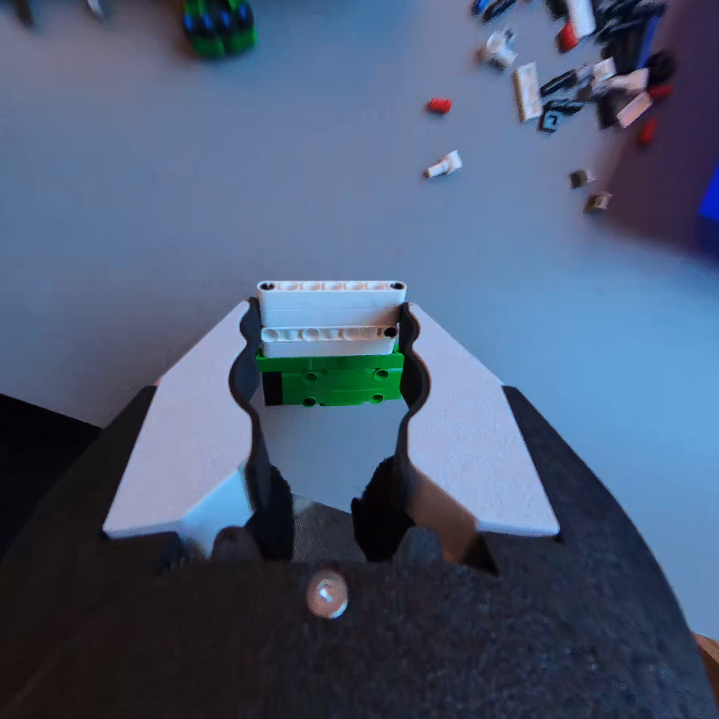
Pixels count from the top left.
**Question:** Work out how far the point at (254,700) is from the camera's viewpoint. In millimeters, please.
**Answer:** Around 42 millimeters.

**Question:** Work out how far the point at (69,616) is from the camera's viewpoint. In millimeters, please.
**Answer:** Around 50 millimeters.

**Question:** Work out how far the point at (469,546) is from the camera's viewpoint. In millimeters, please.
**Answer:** Around 67 millimeters.

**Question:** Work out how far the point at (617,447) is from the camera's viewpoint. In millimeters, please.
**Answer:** Around 229 millimeters.

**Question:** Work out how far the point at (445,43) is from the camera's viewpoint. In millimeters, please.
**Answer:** Around 173 millimeters.

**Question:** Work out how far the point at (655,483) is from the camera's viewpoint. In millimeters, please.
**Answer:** Around 237 millimeters.

